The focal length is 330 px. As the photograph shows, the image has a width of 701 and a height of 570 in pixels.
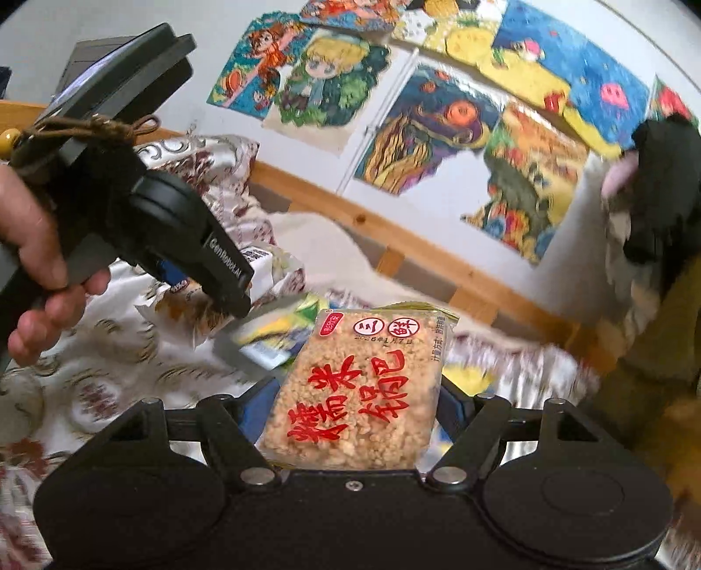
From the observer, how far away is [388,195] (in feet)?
2.615

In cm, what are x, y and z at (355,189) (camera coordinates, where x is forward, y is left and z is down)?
(81.0, 0.0, -29.1)

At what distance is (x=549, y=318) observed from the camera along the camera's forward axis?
0.713 metres

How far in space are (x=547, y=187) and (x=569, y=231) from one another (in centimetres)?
12.7

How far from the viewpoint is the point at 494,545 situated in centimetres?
3.7

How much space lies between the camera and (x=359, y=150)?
785mm

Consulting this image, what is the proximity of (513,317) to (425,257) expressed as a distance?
10.31 inches

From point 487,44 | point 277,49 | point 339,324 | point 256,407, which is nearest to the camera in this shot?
point 256,407

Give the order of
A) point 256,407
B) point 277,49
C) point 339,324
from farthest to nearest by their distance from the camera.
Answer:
point 277,49
point 339,324
point 256,407

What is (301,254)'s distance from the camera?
672 mm

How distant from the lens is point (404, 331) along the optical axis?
0.133 metres

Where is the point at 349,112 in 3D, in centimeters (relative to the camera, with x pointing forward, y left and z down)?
(76.5, 1.4, -50.3)

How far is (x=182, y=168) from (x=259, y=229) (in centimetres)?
19.7

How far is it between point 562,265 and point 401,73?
0.662 m

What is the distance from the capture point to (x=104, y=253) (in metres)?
0.128

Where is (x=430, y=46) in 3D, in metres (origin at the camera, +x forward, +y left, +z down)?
(0.662, -0.202, -0.685)

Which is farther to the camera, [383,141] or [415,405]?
[383,141]

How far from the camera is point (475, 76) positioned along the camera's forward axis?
67.2 cm

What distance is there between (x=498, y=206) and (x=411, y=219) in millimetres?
229

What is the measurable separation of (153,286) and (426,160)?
681mm

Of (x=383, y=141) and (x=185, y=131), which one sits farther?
(x=185, y=131)

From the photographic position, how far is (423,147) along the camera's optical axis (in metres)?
0.751

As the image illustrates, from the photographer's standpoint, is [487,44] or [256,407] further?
[487,44]
